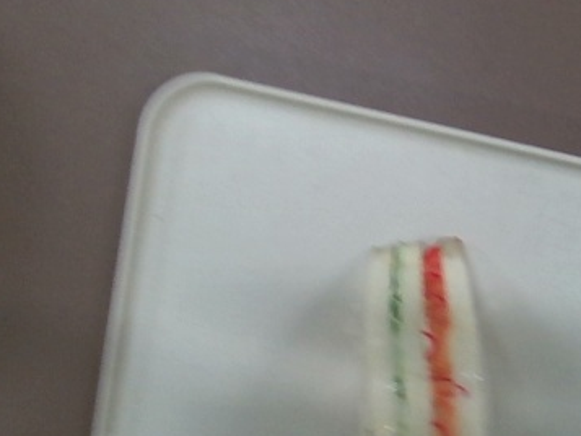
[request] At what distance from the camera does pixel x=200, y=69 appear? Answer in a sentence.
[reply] Relative to the camera, pixel x=200, y=69 sits at a depth of 13.4 in.
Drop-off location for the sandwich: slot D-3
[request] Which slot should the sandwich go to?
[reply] Slot D-3
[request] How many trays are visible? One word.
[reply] One
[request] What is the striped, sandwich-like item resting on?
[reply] It is resting on the white tray.
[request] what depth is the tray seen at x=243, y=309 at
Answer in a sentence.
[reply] The picture puts the tray seen at x=243, y=309 at a depth of 13.5 in.
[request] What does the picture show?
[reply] A blurry view of what looks like a wrapped sandwich with green and red fillings on a white tray, which sits on a brownish-grey surface.
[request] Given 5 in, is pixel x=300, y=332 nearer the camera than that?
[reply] Nope.
